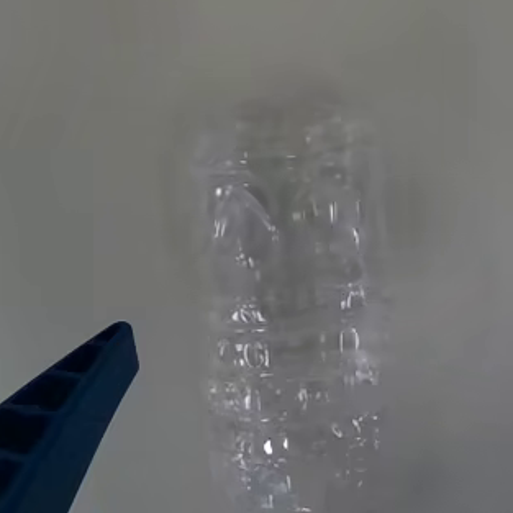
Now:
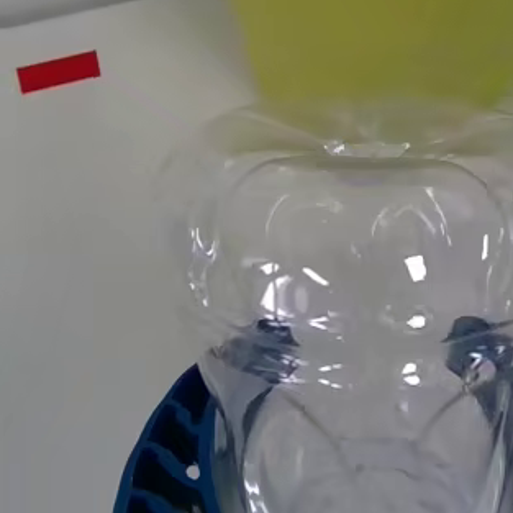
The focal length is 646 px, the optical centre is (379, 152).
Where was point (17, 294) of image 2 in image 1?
out of view
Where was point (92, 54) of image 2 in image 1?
out of view
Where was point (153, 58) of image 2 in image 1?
out of view
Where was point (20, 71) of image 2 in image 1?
out of view
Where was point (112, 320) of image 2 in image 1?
out of view
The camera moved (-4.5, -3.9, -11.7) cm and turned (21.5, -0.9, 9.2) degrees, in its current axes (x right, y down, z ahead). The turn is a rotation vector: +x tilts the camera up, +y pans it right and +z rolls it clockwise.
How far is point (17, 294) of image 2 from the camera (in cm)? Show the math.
Match in image 1: out of view, so can't triangulate
Estimated depth ≈ 33.1 cm
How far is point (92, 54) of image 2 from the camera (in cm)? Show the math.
Match in image 1: out of view, so can't triangulate
Estimated depth ≈ 39.2 cm
